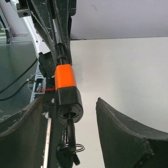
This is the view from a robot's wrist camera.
Camera-to-key at (71, 130) range, in inches? Format: JSON Answer: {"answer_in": 4.5}
